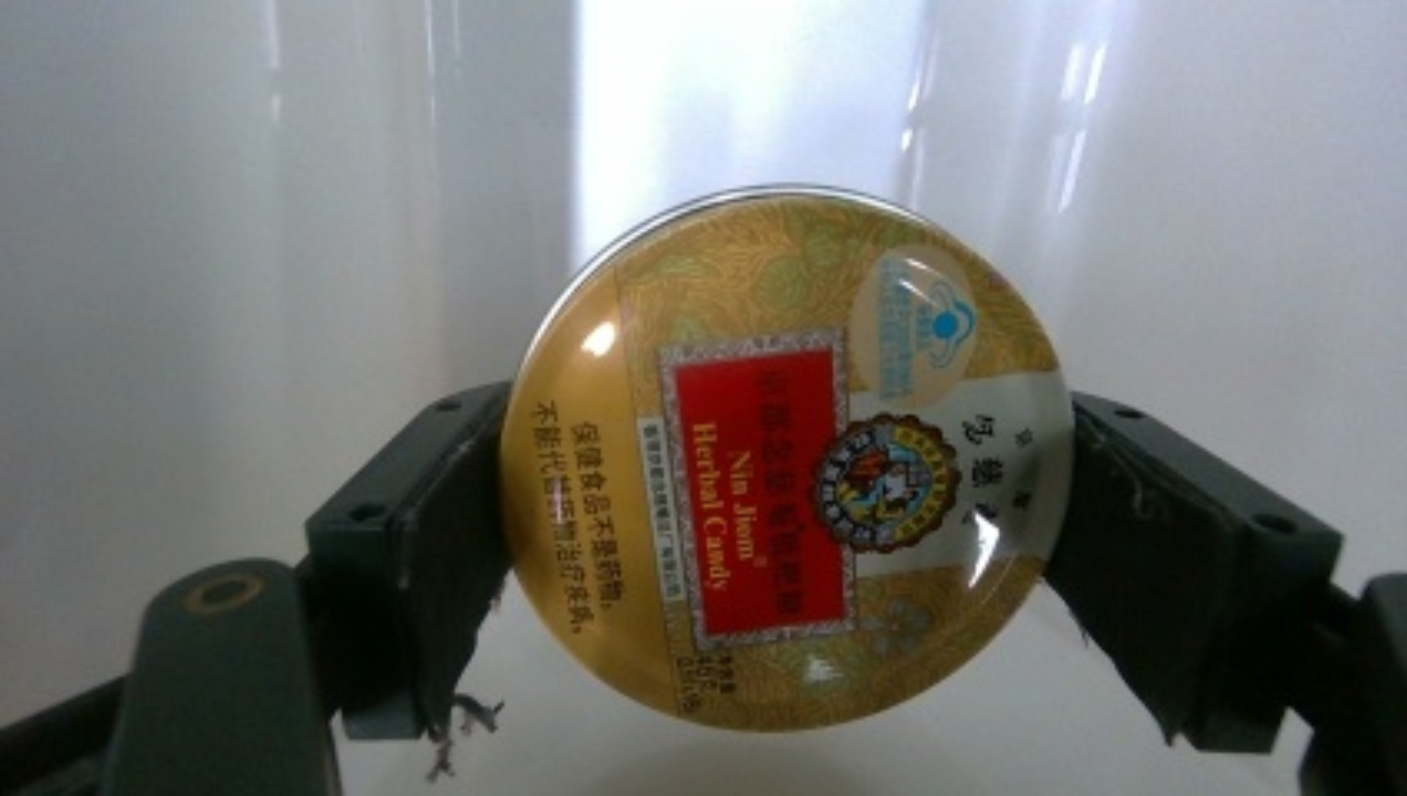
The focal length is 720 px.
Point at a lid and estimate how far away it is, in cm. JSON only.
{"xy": [788, 422], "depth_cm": 8.0}
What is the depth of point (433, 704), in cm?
7.1
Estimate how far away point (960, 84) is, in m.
0.168
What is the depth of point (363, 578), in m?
0.066
